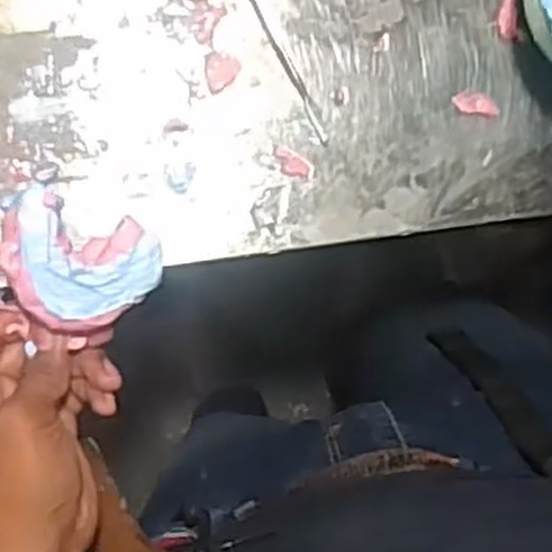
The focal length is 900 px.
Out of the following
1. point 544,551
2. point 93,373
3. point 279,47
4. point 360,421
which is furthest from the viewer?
point 360,421

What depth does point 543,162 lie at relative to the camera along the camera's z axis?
0.520 m

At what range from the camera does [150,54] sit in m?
0.486

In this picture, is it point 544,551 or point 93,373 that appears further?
point 93,373

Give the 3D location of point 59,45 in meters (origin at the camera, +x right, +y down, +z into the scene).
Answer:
(-0.115, -0.122, 0.478)

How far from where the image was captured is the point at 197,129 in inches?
19.46

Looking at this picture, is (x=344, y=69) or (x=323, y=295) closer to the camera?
(x=344, y=69)

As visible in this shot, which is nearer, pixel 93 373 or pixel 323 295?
pixel 93 373

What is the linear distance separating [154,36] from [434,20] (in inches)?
6.14

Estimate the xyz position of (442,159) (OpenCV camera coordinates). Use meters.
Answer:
(0.094, -0.066, 0.512)

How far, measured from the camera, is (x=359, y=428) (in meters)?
0.545

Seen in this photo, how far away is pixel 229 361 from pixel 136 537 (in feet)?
2.693

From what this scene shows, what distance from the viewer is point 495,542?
0.371 metres

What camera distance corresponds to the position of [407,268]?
4.275 feet

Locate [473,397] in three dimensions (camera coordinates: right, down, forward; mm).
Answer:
(130, 80, 591)

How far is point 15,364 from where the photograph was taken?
0.449m

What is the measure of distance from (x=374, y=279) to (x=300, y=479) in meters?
0.807

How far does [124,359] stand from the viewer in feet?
4.142

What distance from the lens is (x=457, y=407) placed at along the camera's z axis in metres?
0.578

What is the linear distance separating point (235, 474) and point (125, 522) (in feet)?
0.294

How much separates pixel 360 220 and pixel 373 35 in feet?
0.338

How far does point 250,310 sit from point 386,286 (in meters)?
0.198

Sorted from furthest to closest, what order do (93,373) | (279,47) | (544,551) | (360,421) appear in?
(360,421), (279,47), (93,373), (544,551)
